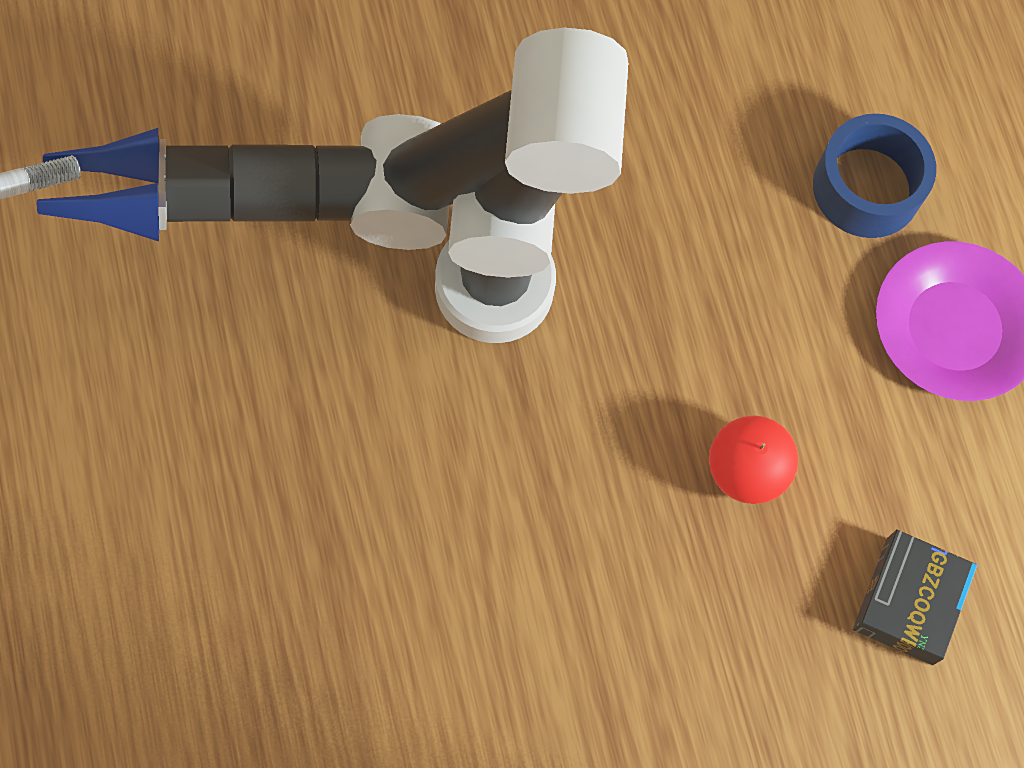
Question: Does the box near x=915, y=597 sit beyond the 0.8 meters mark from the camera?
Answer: Yes

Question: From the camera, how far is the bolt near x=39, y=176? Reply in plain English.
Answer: Around 1.32 meters.

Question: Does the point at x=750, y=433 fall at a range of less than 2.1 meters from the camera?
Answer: Yes

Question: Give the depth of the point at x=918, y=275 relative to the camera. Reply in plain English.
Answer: About 1.46 meters.

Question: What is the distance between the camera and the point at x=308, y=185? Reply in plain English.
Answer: Its depth is about 1.33 meters.

